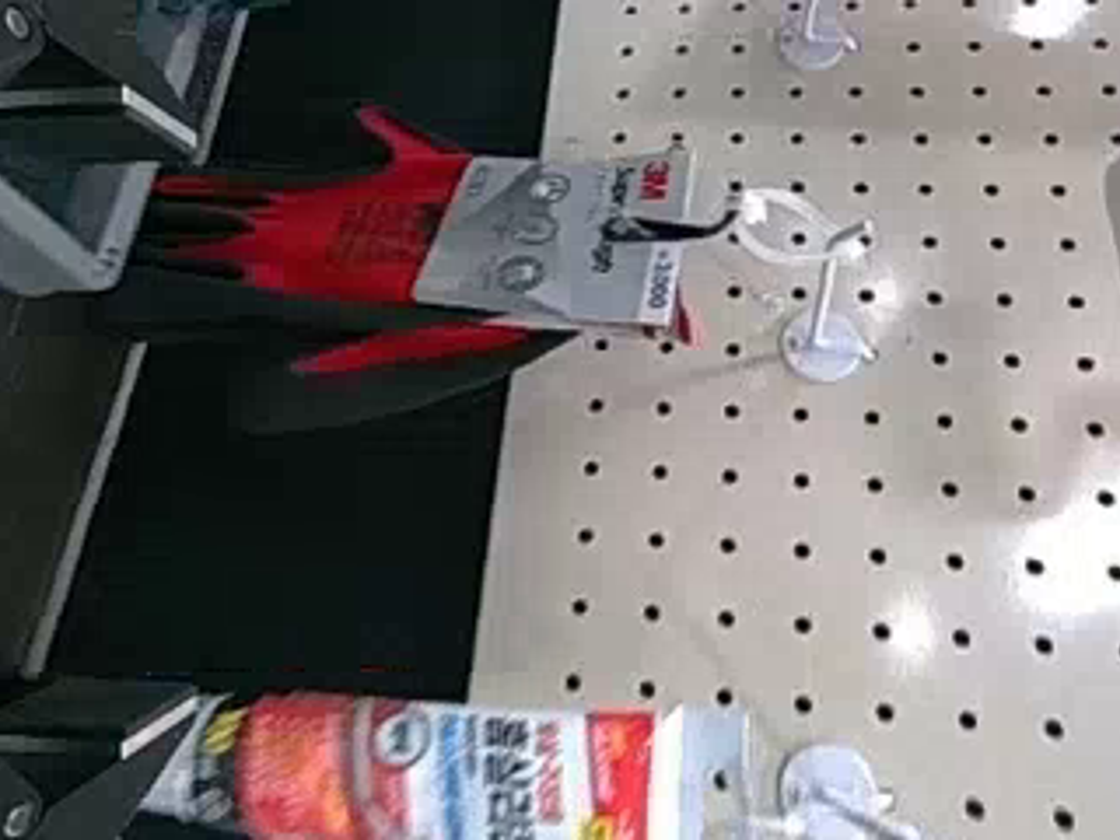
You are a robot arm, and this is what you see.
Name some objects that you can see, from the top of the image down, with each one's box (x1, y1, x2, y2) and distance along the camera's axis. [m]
1. white wall hook: [777, 0, 861, 70]; 0.387 m
2. white wall hook: [780, 220, 875, 382]; 0.326 m

